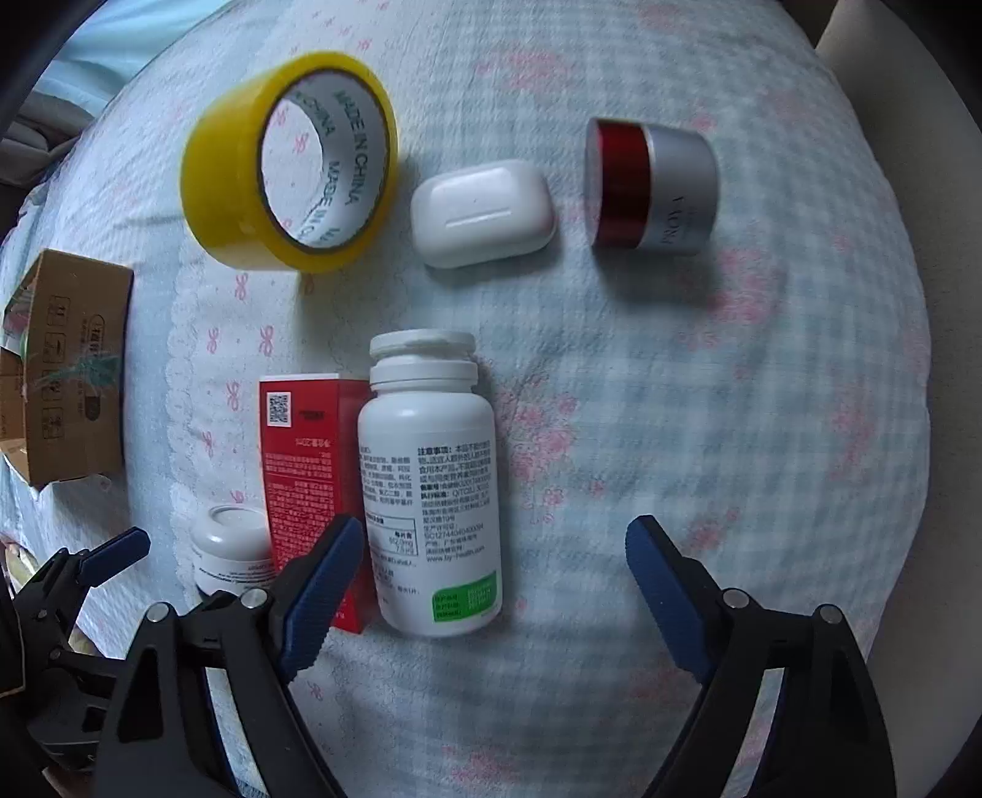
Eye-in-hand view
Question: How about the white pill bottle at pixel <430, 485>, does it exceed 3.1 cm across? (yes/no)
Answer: yes

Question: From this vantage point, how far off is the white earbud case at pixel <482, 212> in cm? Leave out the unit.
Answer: 12.7

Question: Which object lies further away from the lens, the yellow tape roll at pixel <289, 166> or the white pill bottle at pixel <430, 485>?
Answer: yellow tape roll

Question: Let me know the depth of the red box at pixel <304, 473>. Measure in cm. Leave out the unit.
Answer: 12.4

